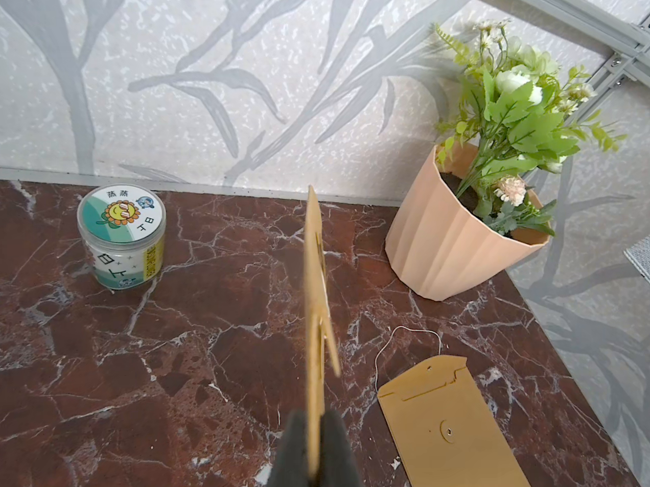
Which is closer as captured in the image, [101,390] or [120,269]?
[101,390]

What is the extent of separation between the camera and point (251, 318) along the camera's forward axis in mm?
446

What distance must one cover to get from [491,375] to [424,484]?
0.686 ft

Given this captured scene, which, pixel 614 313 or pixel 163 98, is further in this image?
pixel 614 313

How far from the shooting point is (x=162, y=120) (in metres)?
0.471

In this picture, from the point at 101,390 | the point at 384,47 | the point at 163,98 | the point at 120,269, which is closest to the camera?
the point at 101,390

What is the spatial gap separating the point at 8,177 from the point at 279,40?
15.31 inches

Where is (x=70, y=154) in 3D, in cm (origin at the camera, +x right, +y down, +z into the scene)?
(-35.6, -11.6, 46.6)

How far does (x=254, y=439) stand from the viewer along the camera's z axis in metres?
0.369

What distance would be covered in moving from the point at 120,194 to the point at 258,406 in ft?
0.886

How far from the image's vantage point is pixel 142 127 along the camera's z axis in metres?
0.470

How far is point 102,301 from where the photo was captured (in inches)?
15.25

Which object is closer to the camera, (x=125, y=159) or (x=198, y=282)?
(x=198, y=282)

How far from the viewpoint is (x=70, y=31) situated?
1.190 ft

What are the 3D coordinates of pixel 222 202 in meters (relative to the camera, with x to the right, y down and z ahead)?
(-0.165, -0.061, 0.540)

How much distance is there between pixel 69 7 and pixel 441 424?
0.632 meters

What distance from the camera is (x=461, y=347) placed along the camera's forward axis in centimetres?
56.0

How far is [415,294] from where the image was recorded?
0.589 m

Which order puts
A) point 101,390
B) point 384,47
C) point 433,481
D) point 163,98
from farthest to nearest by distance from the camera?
1. point 384,47
2. point 163,98
3. point 433,481
4. point 101,390

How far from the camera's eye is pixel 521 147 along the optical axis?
460 mm

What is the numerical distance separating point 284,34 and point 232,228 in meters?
0.261

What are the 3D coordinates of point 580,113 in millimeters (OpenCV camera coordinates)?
(478, -229, 651)

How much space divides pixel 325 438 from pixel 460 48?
51.6 centimetres
